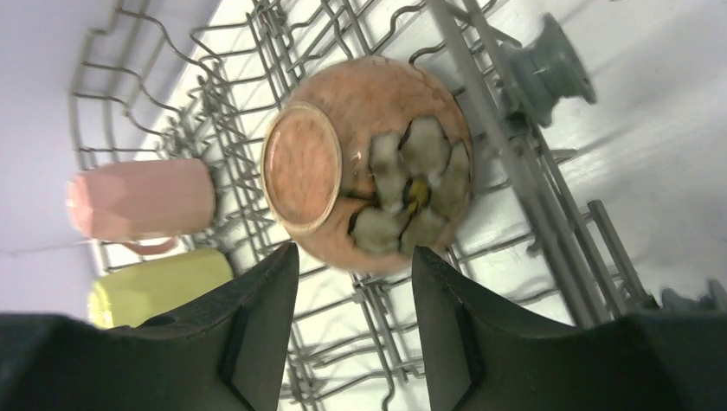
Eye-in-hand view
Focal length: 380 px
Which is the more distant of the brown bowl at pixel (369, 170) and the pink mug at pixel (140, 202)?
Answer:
the pink mug
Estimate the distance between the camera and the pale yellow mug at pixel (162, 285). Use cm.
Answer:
34.0 cm
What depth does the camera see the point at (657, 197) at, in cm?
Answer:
15.6 cm
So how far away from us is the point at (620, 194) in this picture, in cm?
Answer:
16.5 cm
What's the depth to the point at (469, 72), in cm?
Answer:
20.6 cm
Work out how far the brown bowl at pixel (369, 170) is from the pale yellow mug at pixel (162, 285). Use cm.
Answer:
26.3 cm
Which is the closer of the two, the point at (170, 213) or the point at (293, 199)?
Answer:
the point at (293, 199)
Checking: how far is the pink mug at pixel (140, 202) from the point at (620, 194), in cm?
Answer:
36.7 cm
